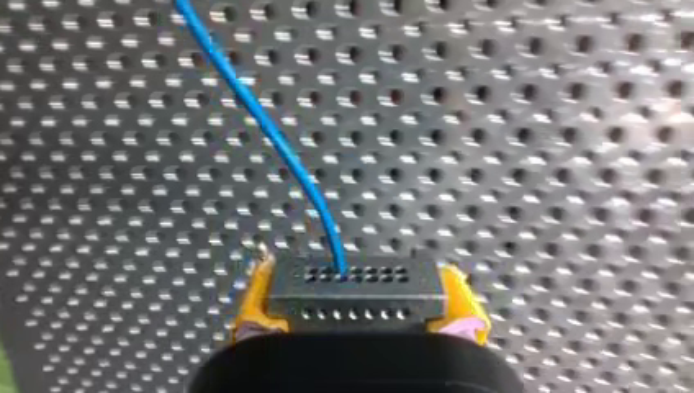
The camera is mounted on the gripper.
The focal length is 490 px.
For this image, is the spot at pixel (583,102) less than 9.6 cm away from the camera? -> No.
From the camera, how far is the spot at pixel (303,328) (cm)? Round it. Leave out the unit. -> 12
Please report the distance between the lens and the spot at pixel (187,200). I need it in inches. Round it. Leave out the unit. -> 11
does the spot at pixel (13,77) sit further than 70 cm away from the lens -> No.
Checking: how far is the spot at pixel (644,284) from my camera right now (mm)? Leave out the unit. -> 252
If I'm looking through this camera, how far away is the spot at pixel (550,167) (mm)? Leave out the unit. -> 236
